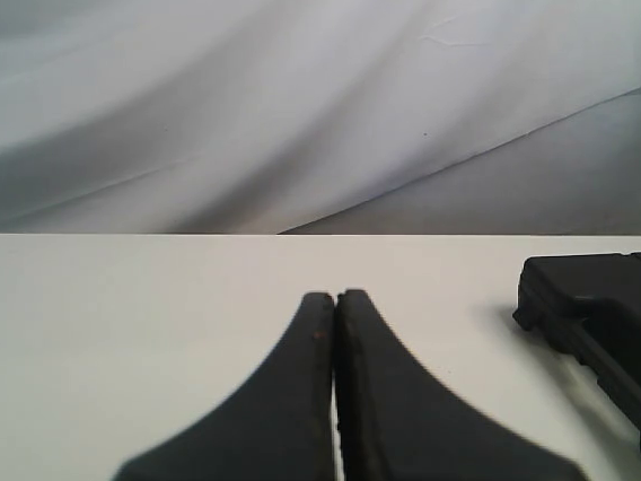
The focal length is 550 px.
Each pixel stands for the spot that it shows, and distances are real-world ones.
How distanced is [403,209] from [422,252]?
32.3cm

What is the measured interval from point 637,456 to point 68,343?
459mm

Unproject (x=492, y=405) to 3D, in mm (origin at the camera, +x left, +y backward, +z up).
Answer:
(-131, -434, -126)

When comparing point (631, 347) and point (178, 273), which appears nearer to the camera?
point (631, 347)

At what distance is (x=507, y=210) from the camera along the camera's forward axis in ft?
3.260

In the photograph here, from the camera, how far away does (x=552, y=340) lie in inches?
19.27

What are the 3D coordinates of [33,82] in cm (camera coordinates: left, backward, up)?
(45.5, -88.4, 25.0)

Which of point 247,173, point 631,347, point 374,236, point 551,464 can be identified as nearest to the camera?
point 551,464

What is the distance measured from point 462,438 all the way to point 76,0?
3.165 ft

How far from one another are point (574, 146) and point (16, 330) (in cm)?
85.9

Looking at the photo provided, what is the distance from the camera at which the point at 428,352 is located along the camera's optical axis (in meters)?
0.494

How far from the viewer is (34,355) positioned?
1.626 ft

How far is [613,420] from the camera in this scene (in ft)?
1.373

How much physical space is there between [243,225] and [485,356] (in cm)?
58.6

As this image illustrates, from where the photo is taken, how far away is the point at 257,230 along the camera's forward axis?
0.995 meters

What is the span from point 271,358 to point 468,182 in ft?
3.032

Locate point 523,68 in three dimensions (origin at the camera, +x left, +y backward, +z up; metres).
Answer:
(-0.328, -0.883, 0.278)

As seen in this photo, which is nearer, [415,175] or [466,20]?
[466,20]

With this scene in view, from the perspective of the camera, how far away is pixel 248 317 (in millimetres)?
544

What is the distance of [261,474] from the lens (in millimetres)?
55

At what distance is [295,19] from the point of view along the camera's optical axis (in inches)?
33.49

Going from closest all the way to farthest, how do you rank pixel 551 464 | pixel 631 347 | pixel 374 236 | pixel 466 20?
pixel 551 464
pixel 631 347
pixel 374 236
pixel 466 20

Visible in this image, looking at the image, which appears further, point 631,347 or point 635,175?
point 635,175
